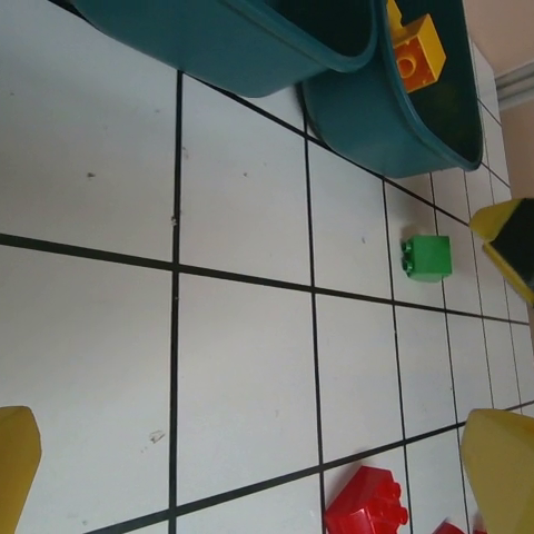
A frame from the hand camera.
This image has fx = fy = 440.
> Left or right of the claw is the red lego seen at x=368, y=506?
It's right for the red lego seen at x=368, y=506.
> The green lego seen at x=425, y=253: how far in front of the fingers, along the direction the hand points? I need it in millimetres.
Looks like 245 mm.
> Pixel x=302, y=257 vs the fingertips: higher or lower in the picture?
Pixel x=302, y=257 is higher in the picture.
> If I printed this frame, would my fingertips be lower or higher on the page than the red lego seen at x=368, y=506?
In the frame, the fingertips appear higher than the red lego seen at x=368, y=506.
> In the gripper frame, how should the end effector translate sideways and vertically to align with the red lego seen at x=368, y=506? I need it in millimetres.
To line the gripper up with the red lego seen at x=368, y=506 in its own frame, it should move 66 mm to the right and 149 mm down.
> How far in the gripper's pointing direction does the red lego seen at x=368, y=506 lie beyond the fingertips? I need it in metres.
0.087 m ahead.
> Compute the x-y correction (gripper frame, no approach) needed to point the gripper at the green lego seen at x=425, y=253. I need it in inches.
Move the gripper 5.5 in to the right and 2.7 in down.
